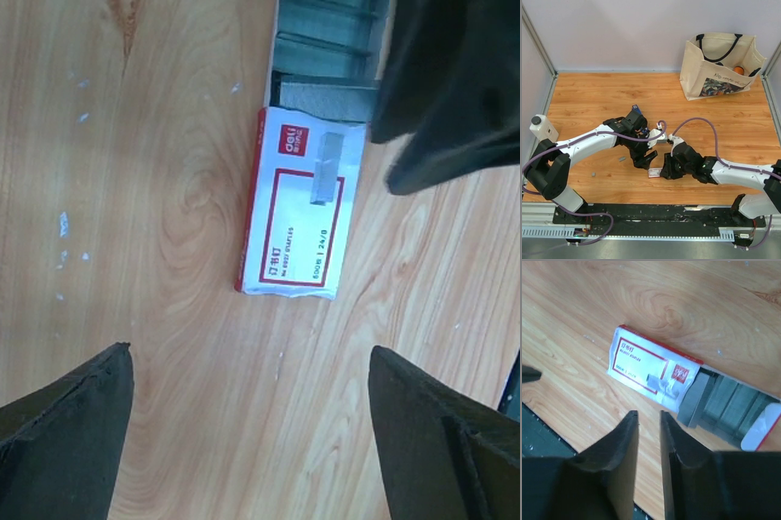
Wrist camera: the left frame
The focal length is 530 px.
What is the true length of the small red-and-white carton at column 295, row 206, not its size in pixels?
Somewhere around 0.066 m.
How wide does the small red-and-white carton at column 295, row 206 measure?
Close to 0.038 m.
